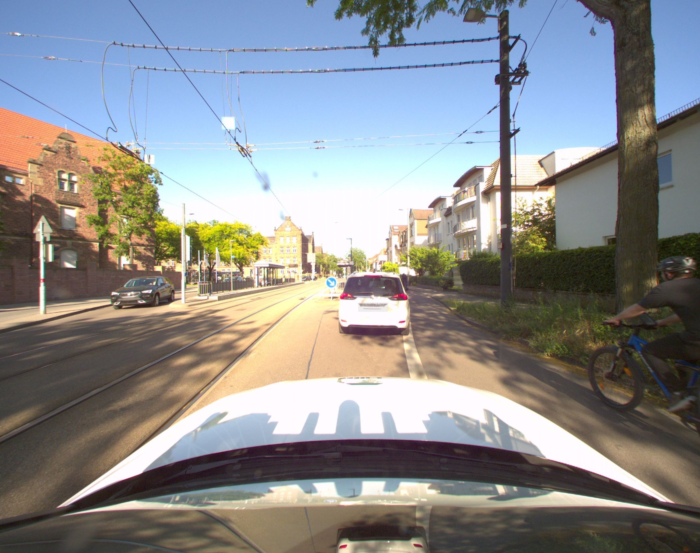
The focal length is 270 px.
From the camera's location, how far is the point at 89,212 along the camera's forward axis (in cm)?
3283

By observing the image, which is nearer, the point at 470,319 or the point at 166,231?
the point at 470,319

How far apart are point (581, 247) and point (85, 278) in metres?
29.7

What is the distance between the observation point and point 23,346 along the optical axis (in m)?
6.73

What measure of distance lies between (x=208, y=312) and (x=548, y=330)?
12368 millimetres

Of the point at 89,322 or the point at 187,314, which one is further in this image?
the point at 187,314

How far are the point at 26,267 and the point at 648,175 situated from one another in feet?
86.5

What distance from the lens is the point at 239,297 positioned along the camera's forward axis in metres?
21.0

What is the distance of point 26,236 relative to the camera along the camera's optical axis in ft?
94.9

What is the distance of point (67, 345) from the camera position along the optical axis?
22.0ft

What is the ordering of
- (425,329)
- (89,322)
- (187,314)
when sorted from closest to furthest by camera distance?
(425,329)
(89,322)
(187,314)

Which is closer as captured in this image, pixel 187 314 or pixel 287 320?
pixel 287 320

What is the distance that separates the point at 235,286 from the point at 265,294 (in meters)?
4.22

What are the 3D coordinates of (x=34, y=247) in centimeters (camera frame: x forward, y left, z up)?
(2938, 3304, 296)

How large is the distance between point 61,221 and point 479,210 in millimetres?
44330

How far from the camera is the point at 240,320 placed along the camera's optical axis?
9849 millimetres

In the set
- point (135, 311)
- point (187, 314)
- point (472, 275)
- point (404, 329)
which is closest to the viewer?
point (404, 329)

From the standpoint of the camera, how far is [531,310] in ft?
23.4

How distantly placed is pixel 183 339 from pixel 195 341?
1.26 feet

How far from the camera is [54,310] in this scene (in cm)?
1314

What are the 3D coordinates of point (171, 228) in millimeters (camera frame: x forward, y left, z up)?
(56824, 36602, 9644)

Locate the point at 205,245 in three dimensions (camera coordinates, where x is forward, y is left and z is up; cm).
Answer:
(5255, 2735, 580)

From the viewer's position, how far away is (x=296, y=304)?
48.0ft
